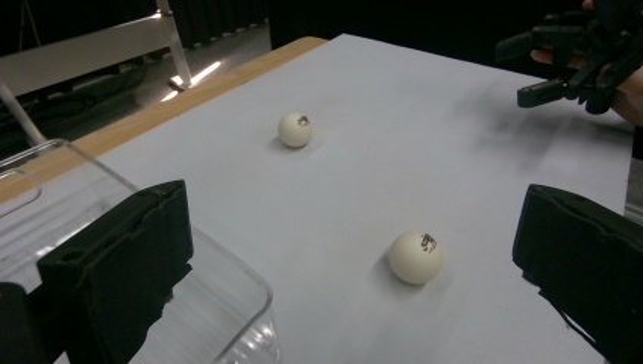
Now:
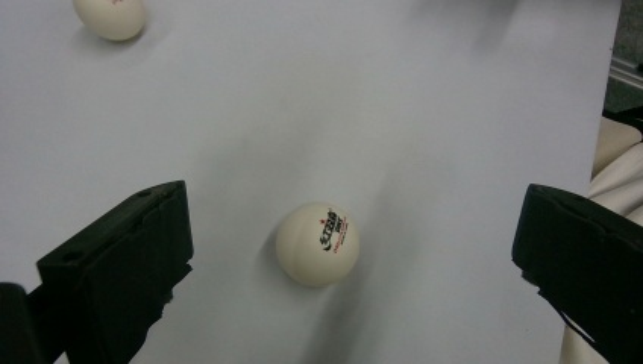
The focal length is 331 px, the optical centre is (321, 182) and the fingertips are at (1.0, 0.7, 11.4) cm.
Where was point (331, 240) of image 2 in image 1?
[427, 245]
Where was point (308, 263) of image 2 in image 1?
[412, 261]
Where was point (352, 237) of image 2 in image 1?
[440, 250]
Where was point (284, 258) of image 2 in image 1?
[394, 261]
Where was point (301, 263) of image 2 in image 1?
[407, 262]
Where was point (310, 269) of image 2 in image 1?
[413, 263]
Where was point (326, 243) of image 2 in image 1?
[425, 246]
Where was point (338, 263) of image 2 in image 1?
[431, 262]
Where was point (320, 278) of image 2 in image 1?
[419, 272]
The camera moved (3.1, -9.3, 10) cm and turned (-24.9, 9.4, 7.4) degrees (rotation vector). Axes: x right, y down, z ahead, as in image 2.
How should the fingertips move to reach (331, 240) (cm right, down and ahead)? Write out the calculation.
In image 1: (427, 245)
Lens distortion: small
Without the rotation = (427, 245) rotated by (24.9, -9.4, -7.4) degrees = (368, 89)
Disparity in y = 89 − 240 = -151 px
Pixels from centre = 89 − 182 = -93 px
Depth = (focal length × move down − pixels from centre × move ahead) / disparity = (331 × (-9.3) − (-93) × 10) / (-151) = (-3078.3 − (-930)) / (-151) = -2148.3 / (-151) = 14.2 cm
Right of the camera = (x − centre x) × depth / focal length = (331 − 321) × 14.2 / 331 = 0.4 cm
Down from the camera = (y − centre y) × depth / focal length = (240 − 182) × 14.2 / 331 = 2.5 cm
From the fingertips = (right, down, depth) − fingertips = (0.4, 2.5, 14.2) − (1.0, 0.7, 11.4) = (-0.6, 1.8, 2.8) cm
If I closed now, would that point be between the fingertips? no
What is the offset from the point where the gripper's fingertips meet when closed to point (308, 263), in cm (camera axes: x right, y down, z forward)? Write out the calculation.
In image 1: (412, 261)
Lens distortion: small
Without the rotation = (412, 261) rotated by (24.9, -9.4, -7.4) degrees = (355, 106)
Disparity in y = 106 − 263 = -157 px
Pixels from centre = 106 − 182 = -76 px
Depth = (focal length × move down − pixels from centre × move ahead) / disparity = (331 × (-9.3) − (-76) × 10) / (-157) = (-3078.3 − (-760)) / (-157) = -2318.3 / (-157) = 14.8 cm
Right of the camera = (x − centre x) × depth / focal length = (308 − 321) × 14.8 / 331 = -0.6 cm
Down from the camera = (y − centre y) × depth / focal length = (263 − 182) × 14.8 / 331 = 3.6 cm
From the fingertips = (right, down, depth) − fingertips = (-0.6, 3.6, 14.8) − (1.0, 0.7, 11.4) = (-1.6, 2.9, 3.4) cm
If I closed now, would that point be between the fingertips? no
